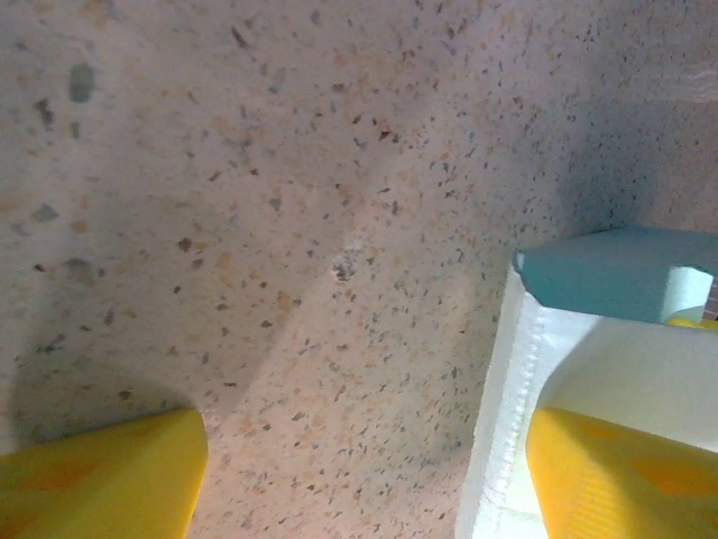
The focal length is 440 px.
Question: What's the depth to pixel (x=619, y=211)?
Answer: Approximately 0.221 meters.

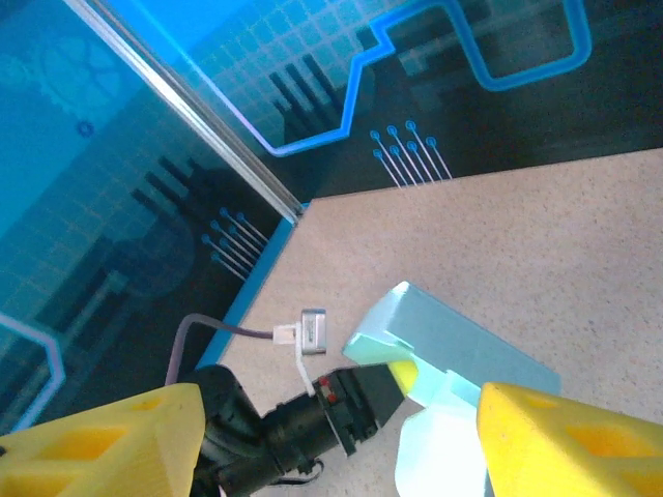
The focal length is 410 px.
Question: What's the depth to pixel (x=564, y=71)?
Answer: Approximately 0.482 meters.

